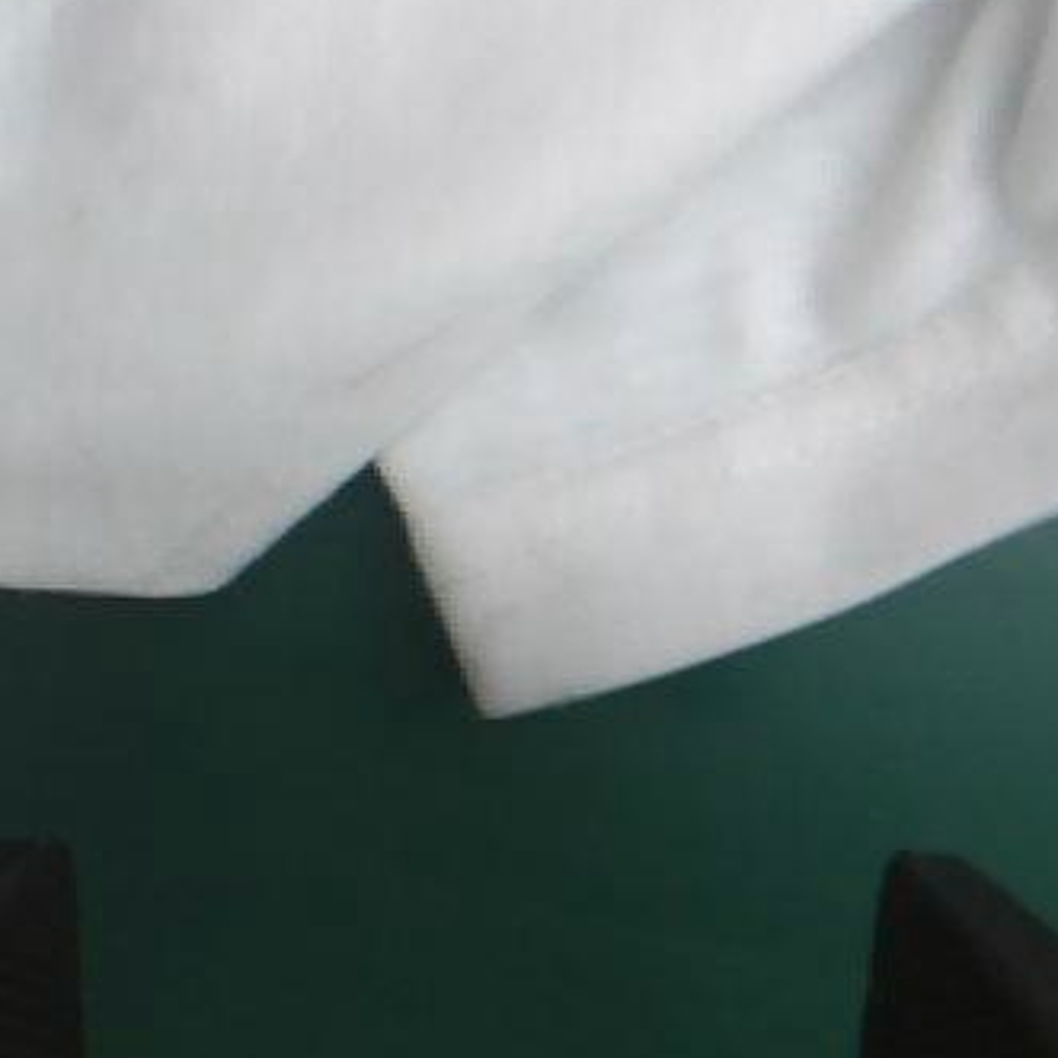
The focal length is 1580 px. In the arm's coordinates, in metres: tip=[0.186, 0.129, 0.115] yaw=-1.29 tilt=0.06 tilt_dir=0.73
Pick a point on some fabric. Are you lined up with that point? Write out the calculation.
Fabric: pixel (749, 228)
Going straight down, the gripper lands at: (480, 755)
Gap right in the picture ≈ 0.022 m
Gap up in the picture ≈ 0.053 m
Picture right, in the arm's axes = (cos(yaw), sin(yaw)) = (cos(-1.29), sin(-1.29)) = (0.277, -0.961)
Picture up, in the arm's axes = (-sin(yaw), cos(yaw)) = (0.961, 0.277)
Move = gap right × picture right + gap up × picture up = 0.022 × (0.277, -0.961) + 0.053 × (0.961, 0.277) = (0.057, -0.006) m
Goal = tip + move = (0.186, 0.129) + (0.057, -0.006) = (0.243, 0.123) m
Length of the move = √(0.057² + (-0.006)²) = 0.057 m
Lined up (within 0.02 m)? 0.057 ≥ 0.02, so no
